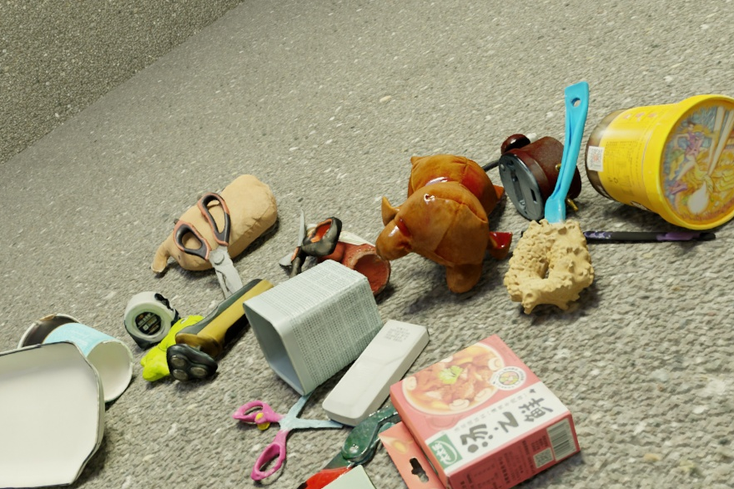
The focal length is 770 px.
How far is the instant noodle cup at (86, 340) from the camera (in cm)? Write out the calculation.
Opposite edges: (32, 323), (129, 384)
True size ≈ 14.4 cm
Apparent size = sqrt((129 - 32)^2 + (384 - 323)^2) = 115 px
Distance = focal length * true size / apparent size = 770 * 14.4 / 115 = 96.4 cm
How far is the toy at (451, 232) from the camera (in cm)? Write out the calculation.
Opposite edges: (453, 155), (453, 292)
True size ≈ 15.0 cm
Apparent size = 292 - 155 = 137 px
Distance = focal length * true size / apparent size = 770 * 15.0 / 137 = 84.3 cm
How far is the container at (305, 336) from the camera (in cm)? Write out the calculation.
Opposite edges: (263, 353), (374, 297)
True size ≈ 12.7 cm
Apparent size = sqrt((374 - 263)^2 + (353 - 297)^2) = 124 px
Distance = focal length * true size / apparent size = 770 * 12.7 / 124 = 78.9 cm
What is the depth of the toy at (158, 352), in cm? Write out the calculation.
Opposite edges: (189, 315), (150, 382)
True size ≈ 9.6 cm
Apparent size = sqrt((189 - 150)^2 + (382 - 315)^2) = 78 px
Distance = focal length * true size / apparent size = 770 * 9.6 / 78 = 94.8 cm
